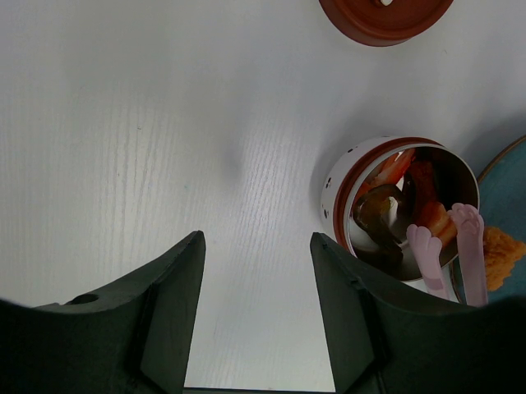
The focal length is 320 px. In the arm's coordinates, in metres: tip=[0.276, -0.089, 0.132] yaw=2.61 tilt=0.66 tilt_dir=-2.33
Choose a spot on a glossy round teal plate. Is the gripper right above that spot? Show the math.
Glossy round teal plate: pixel (503, 180)
Spot straight below the gripper: (235, 188)
Offset right in the picture ~ 0.247 m
Offset up in the picture ~ 0.007 m
Picture right, in the arm's axes = (cos(yaw), sin(yaw)) = (cos(2.61), sin(2.61)) = (-0.862, 0.507)
Picture up, in the arm's axes = (-sin(yaw), cos(yaw)) = (-0.507, -0.862)
Move = offset right * picture right + offset up * picture up = 0.247 * (-0.862, 0.507) + 0.007 * (-0.507, -0.862) = (-0.216, 0.119) m
Target = tip + move = (0.276, -0.089) + (-0.216, 0.119) = (0.060, 0.030) m
Length of the move = sqrt((-0.216)**2 + 0.119**2) = 0.247 m
Lined up (within 0.02 m)? 0.247 >= 0.02, so no
